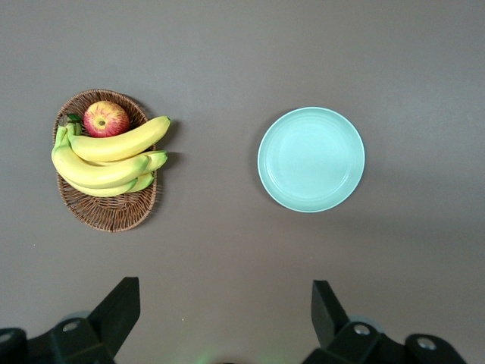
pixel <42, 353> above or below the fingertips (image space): Below
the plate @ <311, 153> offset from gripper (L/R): 14cm right
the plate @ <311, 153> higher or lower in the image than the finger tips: Higher
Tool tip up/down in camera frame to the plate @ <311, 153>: Up
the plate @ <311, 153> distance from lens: 57cm
